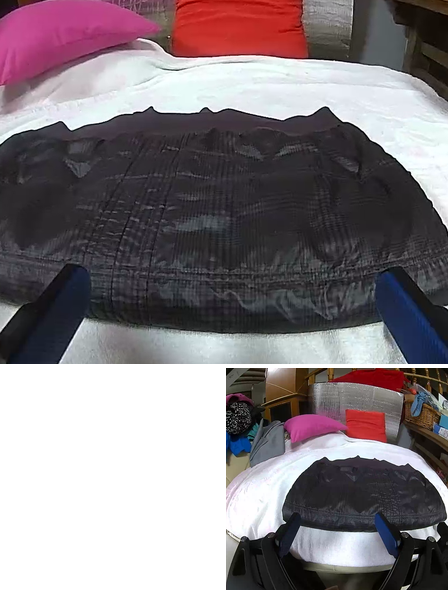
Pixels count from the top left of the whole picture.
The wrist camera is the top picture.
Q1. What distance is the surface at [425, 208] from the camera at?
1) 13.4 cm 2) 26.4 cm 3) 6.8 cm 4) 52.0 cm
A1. 2)

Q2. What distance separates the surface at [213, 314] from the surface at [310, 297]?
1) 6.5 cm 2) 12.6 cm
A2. 1)

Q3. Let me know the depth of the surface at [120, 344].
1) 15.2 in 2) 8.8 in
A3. 2)

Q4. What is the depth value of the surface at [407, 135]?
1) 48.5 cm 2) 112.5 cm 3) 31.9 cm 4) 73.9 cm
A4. 1)

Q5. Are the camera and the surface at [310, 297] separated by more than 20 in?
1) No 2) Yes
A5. 1)

